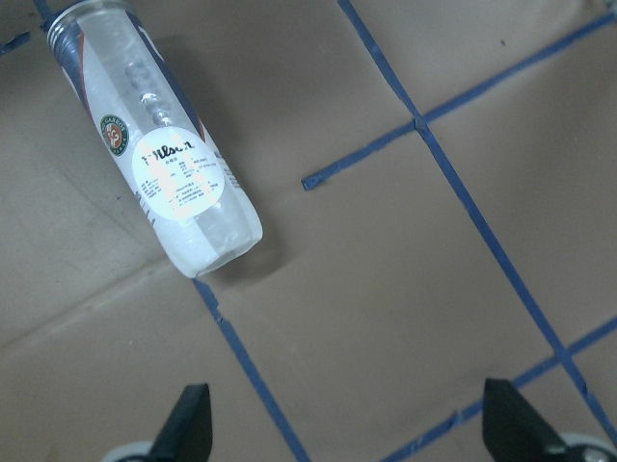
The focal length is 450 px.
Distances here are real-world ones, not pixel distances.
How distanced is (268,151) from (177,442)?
308 mm

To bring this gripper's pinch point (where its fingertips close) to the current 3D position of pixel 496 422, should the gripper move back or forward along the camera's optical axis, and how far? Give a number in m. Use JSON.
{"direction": "back", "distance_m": 0.024}

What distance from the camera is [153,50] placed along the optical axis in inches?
13.70

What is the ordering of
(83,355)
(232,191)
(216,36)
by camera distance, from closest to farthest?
(232,191) < (83,355) < (216,36)

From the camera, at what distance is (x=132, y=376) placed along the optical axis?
1.236 feet

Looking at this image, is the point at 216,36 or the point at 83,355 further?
the point at 216,36

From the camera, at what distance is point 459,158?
398mm

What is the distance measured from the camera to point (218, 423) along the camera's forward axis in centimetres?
37.5

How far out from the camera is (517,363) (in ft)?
1.262

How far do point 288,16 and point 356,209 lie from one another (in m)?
0.187

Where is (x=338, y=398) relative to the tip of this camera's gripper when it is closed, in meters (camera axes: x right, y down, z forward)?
(0.010, 0.086, 0.219)

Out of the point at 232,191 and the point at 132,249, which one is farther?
the point at 132,249

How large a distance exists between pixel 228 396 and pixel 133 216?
175 millimetres

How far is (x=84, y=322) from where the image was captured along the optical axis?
37.9 cm

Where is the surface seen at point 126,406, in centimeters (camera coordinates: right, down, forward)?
(-15.8, 15.1, 37.5)

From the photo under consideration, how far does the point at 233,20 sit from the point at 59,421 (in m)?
0.380

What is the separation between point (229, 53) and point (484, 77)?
232 mm

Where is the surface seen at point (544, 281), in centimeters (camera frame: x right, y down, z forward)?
(20.2, 4.7, 39.1)

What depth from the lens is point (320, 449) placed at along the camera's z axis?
1.231 ft

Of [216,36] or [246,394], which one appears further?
[216,36]

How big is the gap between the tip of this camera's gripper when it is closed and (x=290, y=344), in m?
0.228

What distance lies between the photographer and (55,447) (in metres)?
0.371

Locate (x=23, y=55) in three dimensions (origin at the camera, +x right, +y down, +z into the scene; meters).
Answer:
(-0.261, -0.155, 0.397)

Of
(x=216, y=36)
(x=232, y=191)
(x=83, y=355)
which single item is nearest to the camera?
(x=232, y=191)

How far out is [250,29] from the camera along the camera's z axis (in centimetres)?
40.4

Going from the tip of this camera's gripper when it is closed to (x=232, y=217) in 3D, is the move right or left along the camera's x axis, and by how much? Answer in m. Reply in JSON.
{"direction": "left", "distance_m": 0.070}

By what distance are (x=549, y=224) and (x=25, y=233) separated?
459 mm
